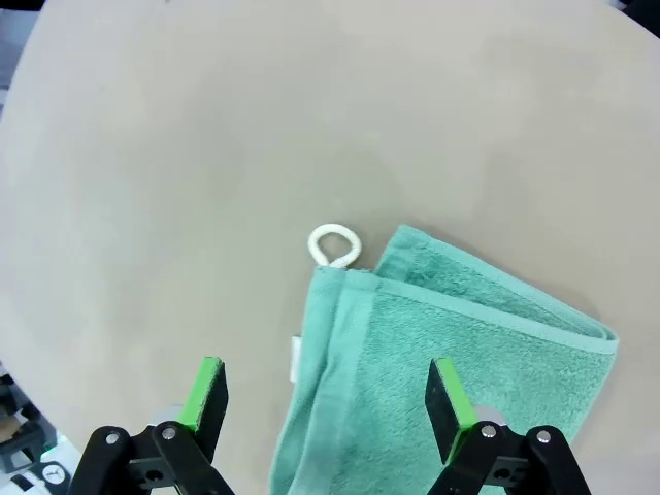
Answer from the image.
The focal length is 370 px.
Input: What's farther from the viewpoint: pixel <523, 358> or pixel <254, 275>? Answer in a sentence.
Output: Looking at pixel <523, 358> and pixel <254, 275>, the one further back is pixel <254, 275>.
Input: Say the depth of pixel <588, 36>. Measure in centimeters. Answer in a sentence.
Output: The z-distance from the camera to pixel <588, 36> is 16.6 cm.
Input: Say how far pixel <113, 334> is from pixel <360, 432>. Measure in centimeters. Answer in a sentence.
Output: The straight-line distance between pixel <113, 334> and pixel <360, 432> is 22.4 cm.
